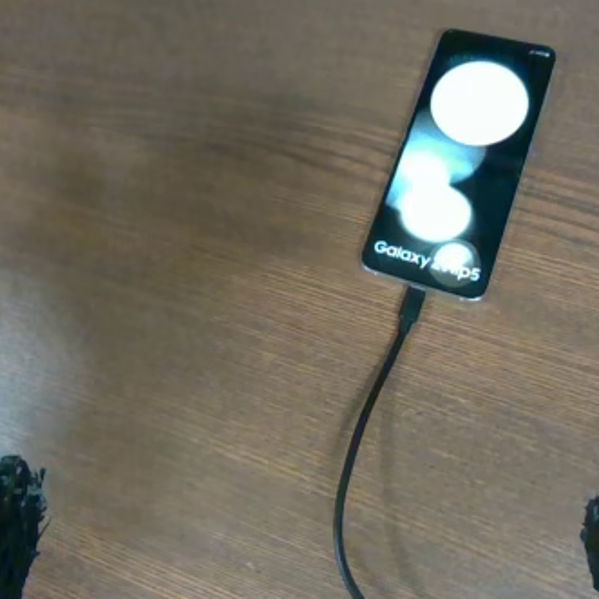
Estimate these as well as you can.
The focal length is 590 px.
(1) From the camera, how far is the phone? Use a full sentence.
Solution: The z-distance from the camera to the phone is 0.339 metres.
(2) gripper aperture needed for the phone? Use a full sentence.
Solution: In reality, the phone is 0.070 metres wide.
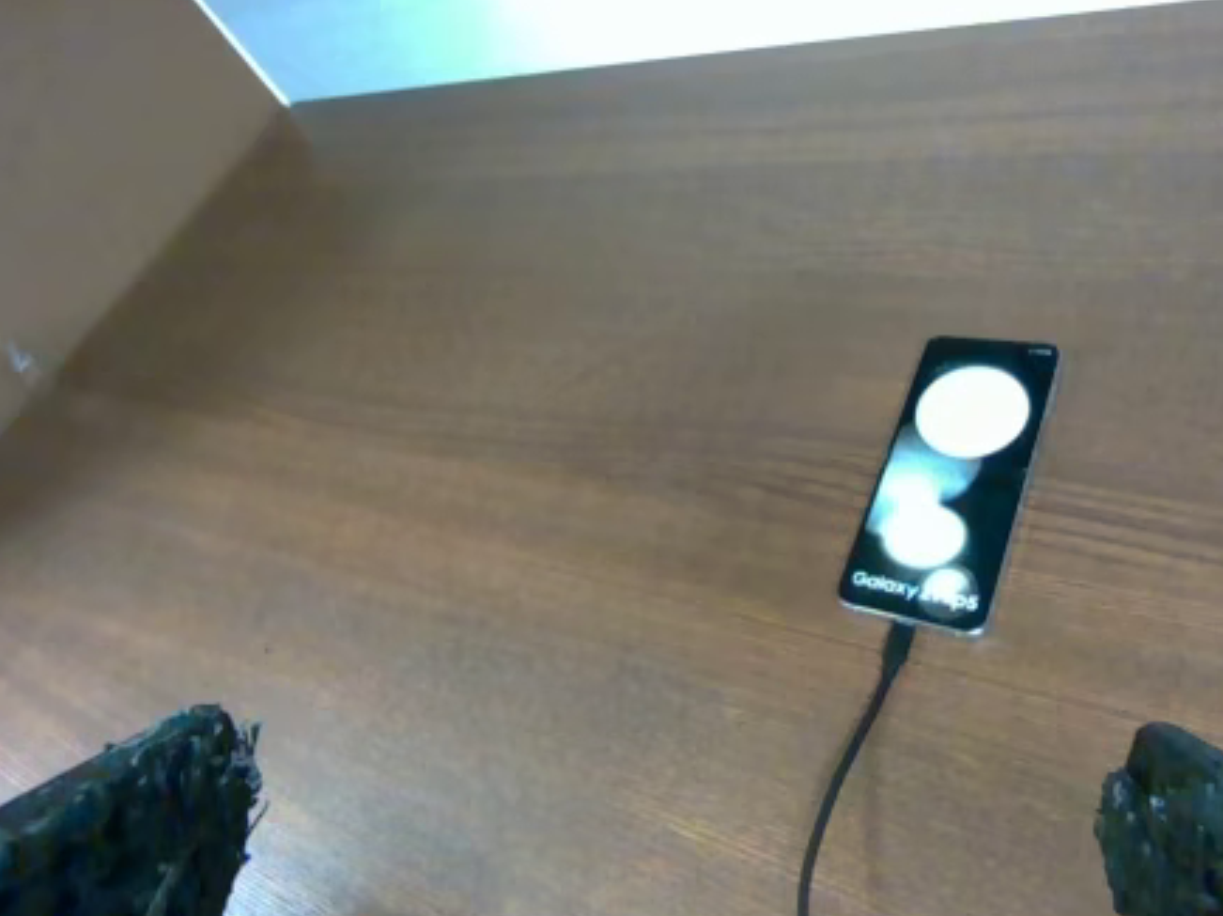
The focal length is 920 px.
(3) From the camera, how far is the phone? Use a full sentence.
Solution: The z-distance from the camera to the phone is 0.444 metres.
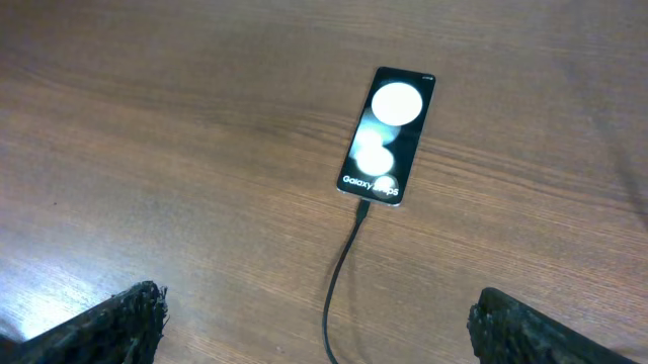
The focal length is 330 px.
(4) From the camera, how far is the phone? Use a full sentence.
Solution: The z-distance from the camera to the phone is 0.356 metres.
